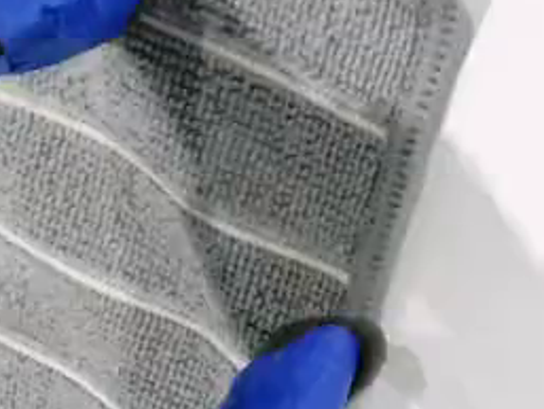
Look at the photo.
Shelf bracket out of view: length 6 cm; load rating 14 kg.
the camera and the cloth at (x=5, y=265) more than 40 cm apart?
no
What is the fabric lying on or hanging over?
The fabric is over a plain white surface.
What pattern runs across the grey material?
Thin, pale stripes
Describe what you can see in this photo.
A grey textured cloth with pale lines fills most of the view, with a stitched hem along its right side. Two blue tips, one at the top left and one at the bottom, are at the cloth. The background is plain and white, with a soft shadow on the right.
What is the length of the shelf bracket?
The shelf bracket is 6 cm long.
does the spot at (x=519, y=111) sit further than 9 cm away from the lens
yes
